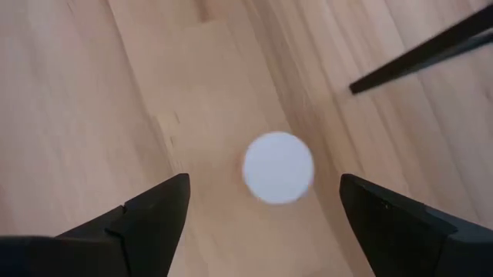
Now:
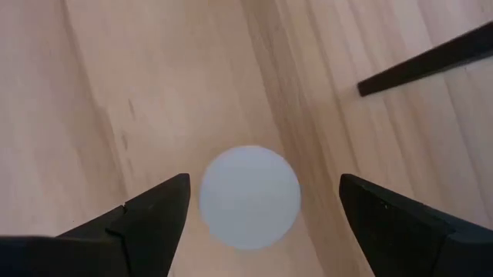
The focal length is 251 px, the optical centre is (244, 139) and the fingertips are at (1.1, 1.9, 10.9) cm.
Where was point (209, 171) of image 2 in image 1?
[247, 158]
